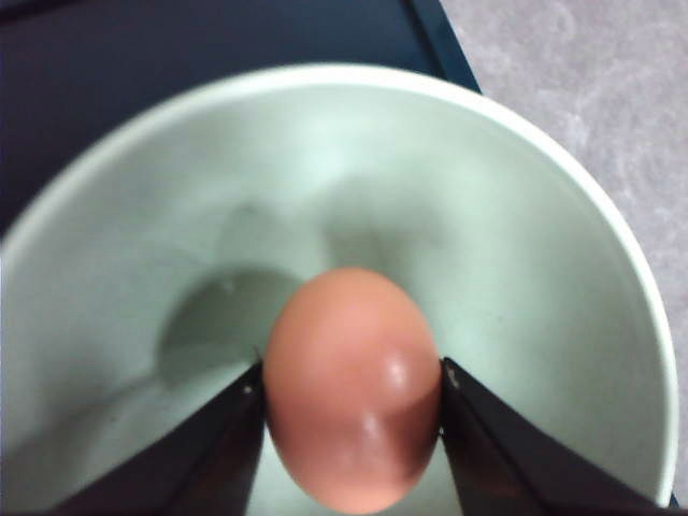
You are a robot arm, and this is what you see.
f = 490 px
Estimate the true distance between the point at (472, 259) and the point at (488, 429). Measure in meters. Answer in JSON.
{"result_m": 0.05}
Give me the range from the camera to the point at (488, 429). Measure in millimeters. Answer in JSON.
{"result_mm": 90}
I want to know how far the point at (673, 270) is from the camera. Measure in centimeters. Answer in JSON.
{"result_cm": 19}
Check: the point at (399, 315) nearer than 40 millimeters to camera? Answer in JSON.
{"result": false}
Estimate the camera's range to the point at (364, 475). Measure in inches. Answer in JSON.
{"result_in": 4}
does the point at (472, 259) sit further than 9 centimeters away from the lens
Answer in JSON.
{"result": true}
